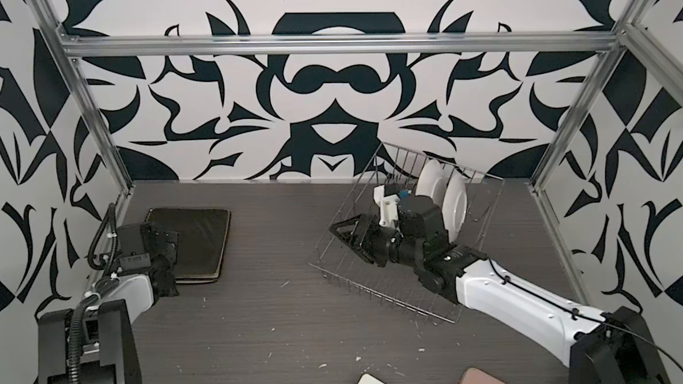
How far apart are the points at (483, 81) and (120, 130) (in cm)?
93.4
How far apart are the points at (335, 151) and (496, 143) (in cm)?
44.2
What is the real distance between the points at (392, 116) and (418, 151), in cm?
12.5
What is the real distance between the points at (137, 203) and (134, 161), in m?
0.120
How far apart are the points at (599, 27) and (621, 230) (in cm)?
44.4
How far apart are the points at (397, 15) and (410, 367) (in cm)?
74.2
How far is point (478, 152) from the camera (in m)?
1.222
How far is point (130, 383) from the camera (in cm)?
49.8
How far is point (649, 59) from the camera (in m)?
0.847
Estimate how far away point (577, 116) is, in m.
1.103
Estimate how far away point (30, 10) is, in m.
0.879
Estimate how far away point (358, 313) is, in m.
0.973
